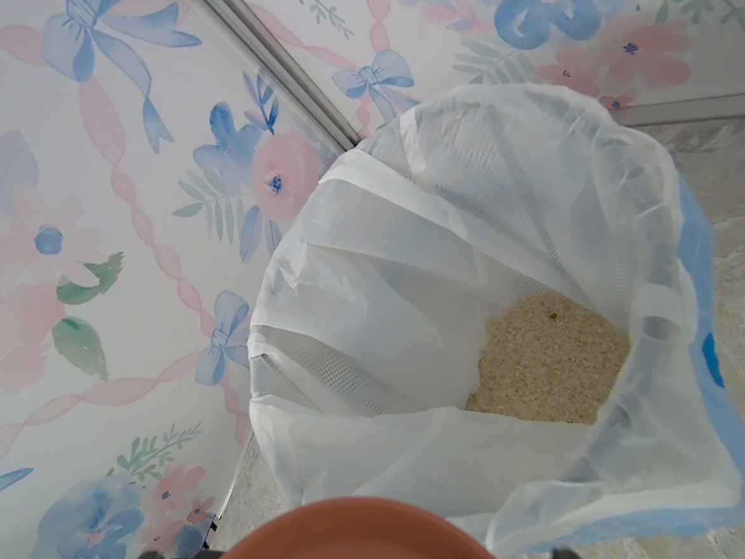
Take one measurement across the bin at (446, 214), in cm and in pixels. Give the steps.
Real size: about 22.2 cm
Opposite edges: (462, 86), (518, 554)
Apparent size = sqrt((518 - 462)^2 + (554 - 86)^2) = 471 px
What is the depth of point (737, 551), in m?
0.316
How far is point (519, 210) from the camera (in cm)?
30.8
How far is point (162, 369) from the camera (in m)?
0.623
